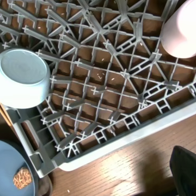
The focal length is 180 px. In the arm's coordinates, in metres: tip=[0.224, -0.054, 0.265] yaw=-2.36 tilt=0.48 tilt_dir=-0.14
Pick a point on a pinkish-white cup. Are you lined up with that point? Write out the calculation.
Pinkish-white cup: at (194, 24)
Spot straight below the gripper: (122, 108)
Error right in the picture ≈ 0.094 m
Error up in the picture ≈ 0.119 m
Picture right, in the arm's axes = (cos(yaw), sin(yaw)) = (cos(-2.36), sin(-2.36)) = (-0.710, -0.704)
Picture up, in the arm's axes = (-sin(yaw), cos(yaw)) = (0.704, -0.710)
Move = error right × picture right + error up × picture up = 0.094 × (-0.710, -0.704) + 0.119 × (0.704, -0.710) = (0.017, -0.151) m
New position = tip + move = (0.224, -0.054) + (0.017, -0.151) = (0.241, -0.205) m
Length of the move = √(0.017² + (-0.151)²) = 0.152 m
Lined up (within 0.02 m)? 0.152 ≥ 0.02, so no
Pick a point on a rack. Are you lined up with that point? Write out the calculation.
Rack: at (83, 155)
Spot straight below the gripper: (122, 108)
Error right in the picture ≈ -0.074 m
Error up in the picture ≈ -0.099 m
Picture right, in the arm's axes = (cos(yaw), sin(yaw)) = (cos(-2.36), sin(-2.36)) = (-0.710, -0.704)
Picture up, in the arm's axes = (-sin(yaw), cos(yaw)) = (0.704, -0.710)
Move = error right × picture right + error up × picture up = -0.074 × (-0.710, -0.704) + (-0.099) × (0.704, -0.710) = (-0.017, 0.122) m
New position = tip + move = (0.224, -0.054) + (-0.017, 0.122) = (0.207, 0.068) m
Length of the move = √((-0.017)² + 0.122²) = 0.123 m
Lined up (within 0.02 m)? 0.123 ≥ 0.02, so no
